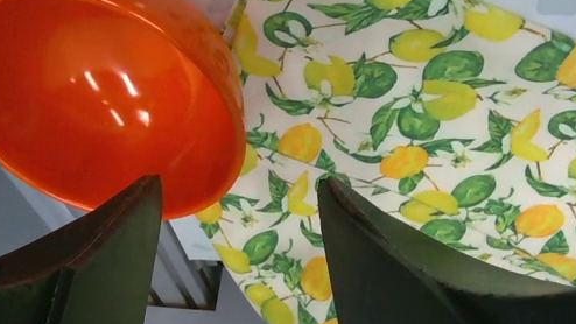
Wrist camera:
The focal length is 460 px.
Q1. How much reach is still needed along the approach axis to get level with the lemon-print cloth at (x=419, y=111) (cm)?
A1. That'd be 5.7cm.

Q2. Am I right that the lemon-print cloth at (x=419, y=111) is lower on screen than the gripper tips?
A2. No.

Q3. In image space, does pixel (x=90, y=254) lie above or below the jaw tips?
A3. Pixel (x=90, y=254) appears below the jaw tips in the image.

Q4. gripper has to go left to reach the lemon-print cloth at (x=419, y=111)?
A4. No.

